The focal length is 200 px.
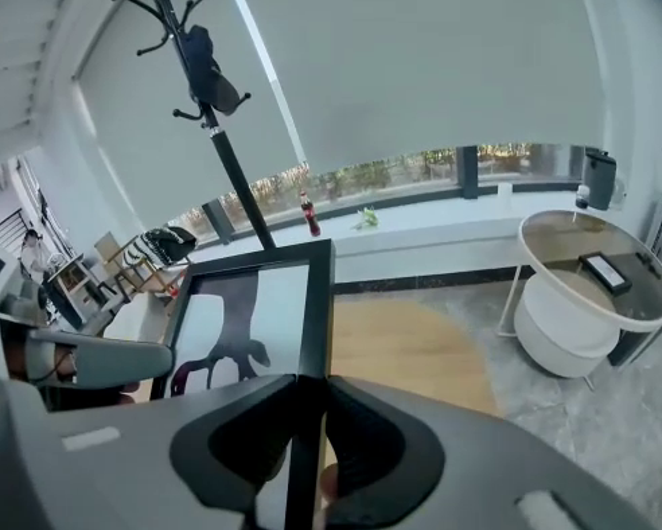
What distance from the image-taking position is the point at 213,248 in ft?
4.996

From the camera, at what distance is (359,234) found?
3.167 feet

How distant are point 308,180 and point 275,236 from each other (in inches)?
15.98

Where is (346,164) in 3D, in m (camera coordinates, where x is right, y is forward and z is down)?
(0.082, 0.968, -0.501)

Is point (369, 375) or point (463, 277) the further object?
point (463, 277)

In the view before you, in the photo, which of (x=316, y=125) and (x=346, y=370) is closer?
(x=346, y=370)

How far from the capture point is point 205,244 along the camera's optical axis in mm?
1580

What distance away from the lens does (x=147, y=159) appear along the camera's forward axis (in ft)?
3.530

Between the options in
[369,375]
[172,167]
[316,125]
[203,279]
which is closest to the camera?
[203,279]

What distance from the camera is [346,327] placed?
0.463 meters

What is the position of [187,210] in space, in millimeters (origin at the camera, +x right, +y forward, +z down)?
(-1069, 1300, -427)

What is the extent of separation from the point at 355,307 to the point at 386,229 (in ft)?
1.793

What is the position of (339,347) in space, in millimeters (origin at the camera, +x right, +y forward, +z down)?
(21, 423, 180)

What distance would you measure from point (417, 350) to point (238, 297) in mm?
362

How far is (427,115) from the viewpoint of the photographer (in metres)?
0.754

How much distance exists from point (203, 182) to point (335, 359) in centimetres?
134.5

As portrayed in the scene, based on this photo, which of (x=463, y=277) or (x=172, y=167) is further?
(x=172, y=167)

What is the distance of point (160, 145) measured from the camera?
3.307 ft

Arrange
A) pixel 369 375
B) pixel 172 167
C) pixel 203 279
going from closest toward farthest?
pixel 203 279
pixel 369 375
pixel 172 167

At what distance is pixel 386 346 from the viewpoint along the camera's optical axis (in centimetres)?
39.4

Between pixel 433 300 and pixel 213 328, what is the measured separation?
1103 mm

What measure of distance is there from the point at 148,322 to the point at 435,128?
184.2 cm

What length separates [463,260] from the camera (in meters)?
0.922
